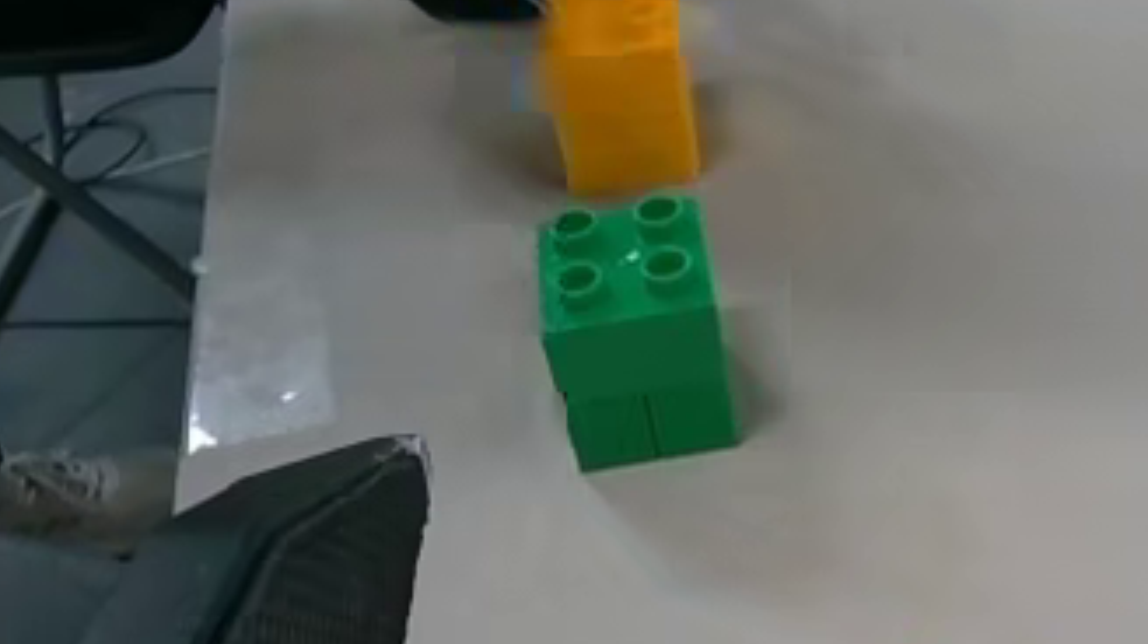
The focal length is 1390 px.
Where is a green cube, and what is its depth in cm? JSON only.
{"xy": [631, 316], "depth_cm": 23.5}
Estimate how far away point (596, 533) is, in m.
0.248
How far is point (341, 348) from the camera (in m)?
0.291
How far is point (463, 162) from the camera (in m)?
0.336
